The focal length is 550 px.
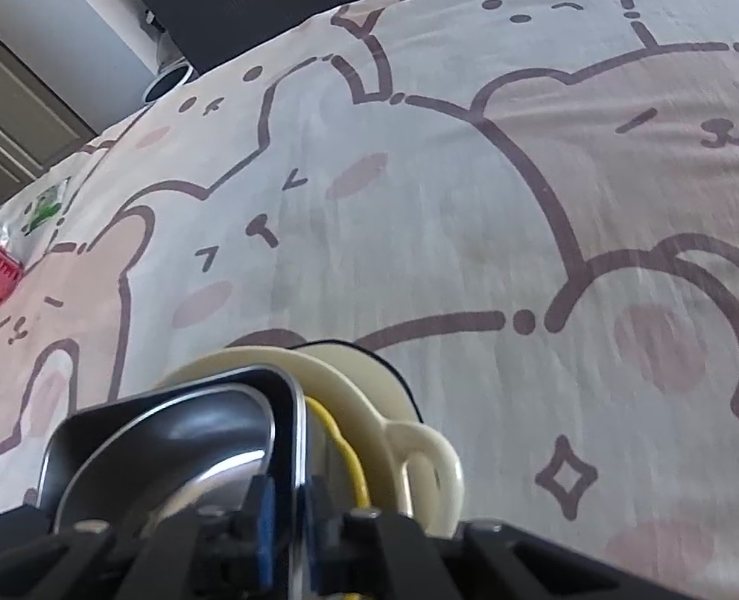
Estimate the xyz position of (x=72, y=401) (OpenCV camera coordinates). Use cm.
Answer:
(-23.5, 7.8, 39.1)

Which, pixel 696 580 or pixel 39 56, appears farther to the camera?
pixel 39 56

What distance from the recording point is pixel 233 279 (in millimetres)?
388

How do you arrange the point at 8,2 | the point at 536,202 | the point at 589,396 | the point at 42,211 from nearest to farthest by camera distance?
the point at 589,396, the point at 536,202, the point at 42,211, the point at 8,2

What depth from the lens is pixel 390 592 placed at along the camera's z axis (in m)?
0.07

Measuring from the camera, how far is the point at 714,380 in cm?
22.4

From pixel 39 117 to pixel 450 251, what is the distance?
255.6 cm

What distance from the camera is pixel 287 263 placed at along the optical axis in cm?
37.6

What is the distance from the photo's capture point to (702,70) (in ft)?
1.06

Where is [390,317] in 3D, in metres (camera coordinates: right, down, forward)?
(0.012, 0.010, 0.317)

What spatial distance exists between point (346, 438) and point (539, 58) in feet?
1.10

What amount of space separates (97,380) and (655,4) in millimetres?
561

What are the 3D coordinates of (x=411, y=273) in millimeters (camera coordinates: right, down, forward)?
(25, -16, 328)

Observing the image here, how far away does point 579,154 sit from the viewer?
327 millimetres

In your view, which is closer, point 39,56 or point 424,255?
point 424,255

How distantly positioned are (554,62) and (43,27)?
7.311 ft

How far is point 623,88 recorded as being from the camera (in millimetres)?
343

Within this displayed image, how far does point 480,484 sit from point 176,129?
495 mm

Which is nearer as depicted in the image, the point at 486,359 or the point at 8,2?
the point at 486,359

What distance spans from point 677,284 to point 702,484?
103 millimetres

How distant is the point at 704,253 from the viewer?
259 mm

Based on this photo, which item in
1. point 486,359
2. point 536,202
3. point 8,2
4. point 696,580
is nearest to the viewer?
point 696,580

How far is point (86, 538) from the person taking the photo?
0.245 feet
